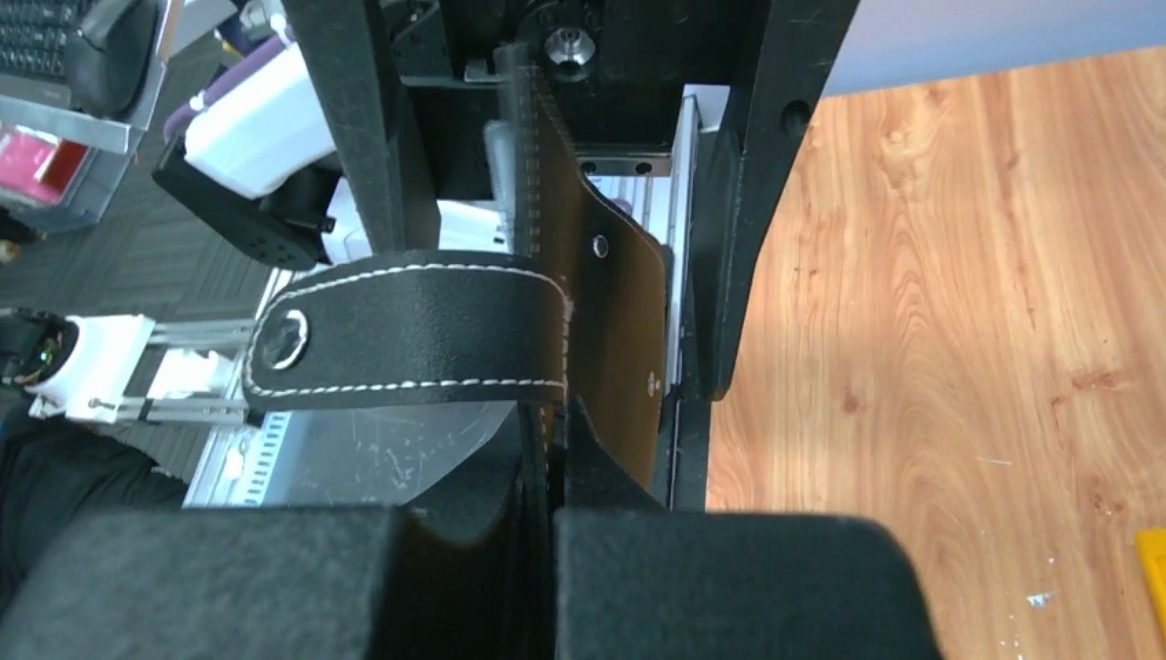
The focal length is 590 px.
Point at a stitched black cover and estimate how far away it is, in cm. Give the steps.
Position in the image: (435, 323)
Opposite edges: (403, 253), (409, 403)
Apparent size = sqrt((409 - 403)^2 + (403 - 253)^2) = 150 px
Real size ≈ 2.3 cm
Depth = focal length * real size / apparent size = 590 * 2.3 / 150 = 9.0 cm
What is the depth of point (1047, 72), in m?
0.554
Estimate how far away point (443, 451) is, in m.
0.604
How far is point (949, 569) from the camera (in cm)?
41.7
